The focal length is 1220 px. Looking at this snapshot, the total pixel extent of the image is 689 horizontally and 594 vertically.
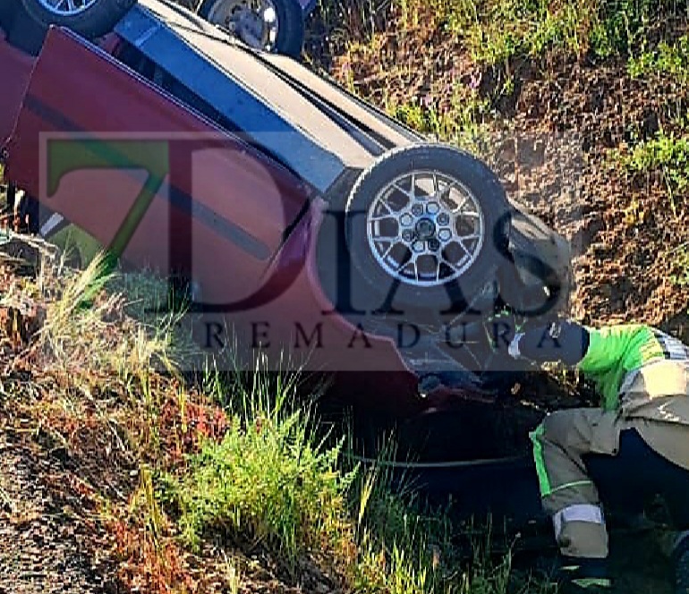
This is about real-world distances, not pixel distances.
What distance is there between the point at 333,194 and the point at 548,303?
988 millimetres

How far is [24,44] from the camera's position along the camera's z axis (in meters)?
5.73

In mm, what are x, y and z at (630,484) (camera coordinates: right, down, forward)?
(1100, 721, 4758)

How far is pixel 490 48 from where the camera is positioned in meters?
7.25

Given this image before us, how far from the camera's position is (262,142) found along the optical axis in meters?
4.95

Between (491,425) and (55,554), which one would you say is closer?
(55,554)

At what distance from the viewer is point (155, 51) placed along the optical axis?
17.6 feet

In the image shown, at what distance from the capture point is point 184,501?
3793mm

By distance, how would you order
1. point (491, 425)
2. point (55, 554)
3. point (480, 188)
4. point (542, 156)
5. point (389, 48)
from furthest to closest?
1. point (389, 48)
2. point (542, 156)
3. point (491, 425)
4. point (480, 188)
5. point (55, 554)

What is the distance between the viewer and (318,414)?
194 inches

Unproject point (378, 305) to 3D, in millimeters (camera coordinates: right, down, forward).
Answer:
(129, 31, 4568)

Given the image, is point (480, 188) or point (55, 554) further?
point (480, 188)

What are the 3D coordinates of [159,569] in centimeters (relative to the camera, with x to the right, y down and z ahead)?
(-52, 76, 343)

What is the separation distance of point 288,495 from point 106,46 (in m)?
2.62

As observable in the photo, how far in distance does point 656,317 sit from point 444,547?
1.97 meters

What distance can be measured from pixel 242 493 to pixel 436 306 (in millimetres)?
1185

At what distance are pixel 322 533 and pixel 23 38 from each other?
3106mm

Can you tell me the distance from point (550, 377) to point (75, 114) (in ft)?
8.09

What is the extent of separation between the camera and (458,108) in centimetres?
720

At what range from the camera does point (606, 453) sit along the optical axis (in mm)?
4695

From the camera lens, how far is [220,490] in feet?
12.3

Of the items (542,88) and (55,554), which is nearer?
(55,554)

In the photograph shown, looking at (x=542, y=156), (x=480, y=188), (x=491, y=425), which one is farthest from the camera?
(x=542, y=156)
